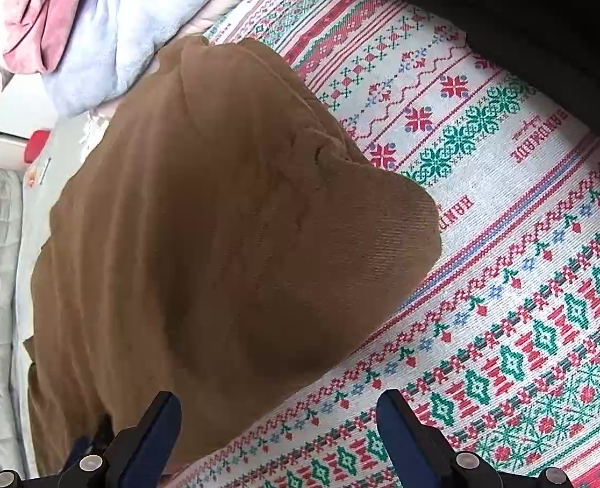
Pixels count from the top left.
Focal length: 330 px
Query: Depth to the patterned blanket @ <520, 339>, please.
Options: 0.233 m | 0.052 m | 0.110 m | 0.025 m
Result: 0.110 m
Query: Say which is more distant from the camera: the point at <20, 272> or the point at <426, 345>.
Options: the point at <426, 345> | the point at <20, 272>
Result: the point at <20, 272>
Query: Could you figure out which of the point at <464, 386> and the point at <436, 60> is farther away?
Options: the point at <464, 386> | the point at <436, 60>
Result: the point at <436, 60>
Query: the point at <287, 472> or the point at <445, 349> nearer to camera
Options: the point at <287, 472> | the point at <445, 349>
Result: the point at <445, 349>
Query: Report the depth value at the point at <25, 147>.
Options: 1.431 m | 2.747 m
Result: 1.431 m
Query: Judging from the image, how far is the point at <436, 60> from the patterned blanket @ <520, 339>?
Options: 0.091 m | 0.149 m
Result: 0.149 m
Query: Between the point at <287, 472> and the point at <445, 349>, how far is it?
Options: 0.228 m | 0.330 m | 0.158 m | 0.109 m
Result: 0.109 m
